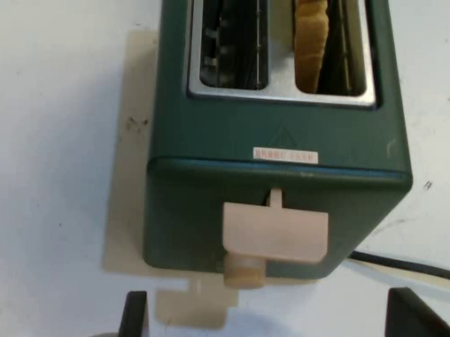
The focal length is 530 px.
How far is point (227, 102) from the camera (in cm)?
26.4
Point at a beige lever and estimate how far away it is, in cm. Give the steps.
Position in the image: (274, 232)
Edges: (223, 240), (327, 236)
Size in the image = sqrt((327 - 223)^2 + (240 - 236)^2) = 104 px
True size: about 4.8 cm
Distance = focal length * true size / size in the image = 530 * 4.8 / 104 = 24.5 cm
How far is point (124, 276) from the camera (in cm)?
39.2
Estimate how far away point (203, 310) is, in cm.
38.4
